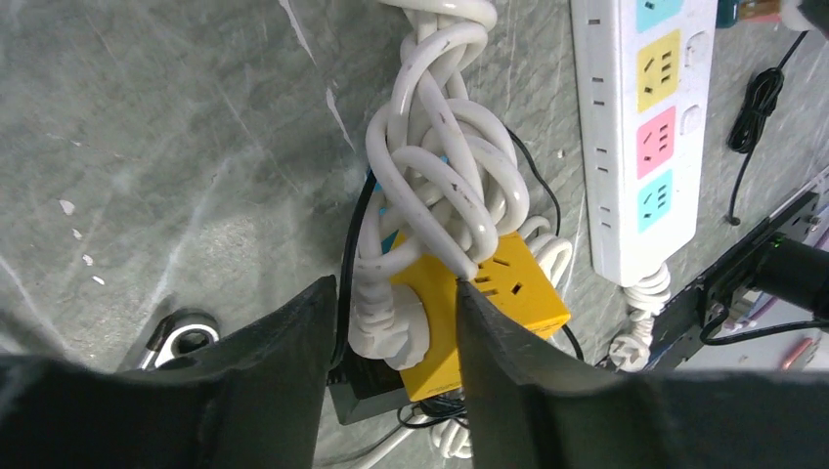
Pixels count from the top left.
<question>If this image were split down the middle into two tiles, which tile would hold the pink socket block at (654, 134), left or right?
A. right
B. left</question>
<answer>A. right</answer>
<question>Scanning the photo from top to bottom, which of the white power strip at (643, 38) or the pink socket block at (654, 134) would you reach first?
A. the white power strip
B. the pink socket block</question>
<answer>A. the white power strip</answer>
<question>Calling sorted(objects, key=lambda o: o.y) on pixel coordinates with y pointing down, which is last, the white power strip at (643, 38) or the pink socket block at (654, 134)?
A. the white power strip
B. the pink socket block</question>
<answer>B. the pink socket block</answer>
